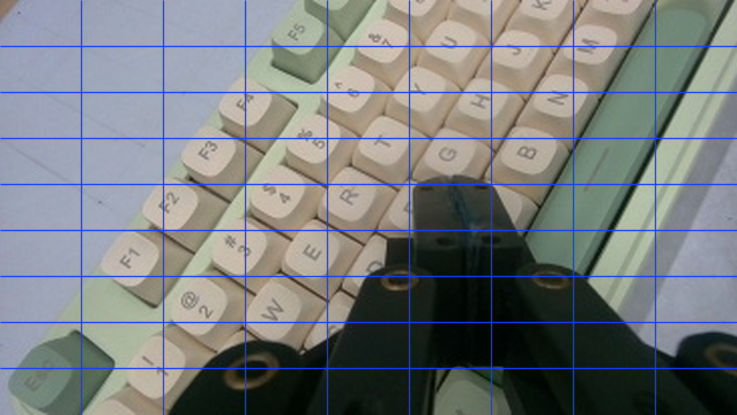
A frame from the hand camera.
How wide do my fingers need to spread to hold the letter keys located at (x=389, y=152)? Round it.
Around 2 centimetres across.
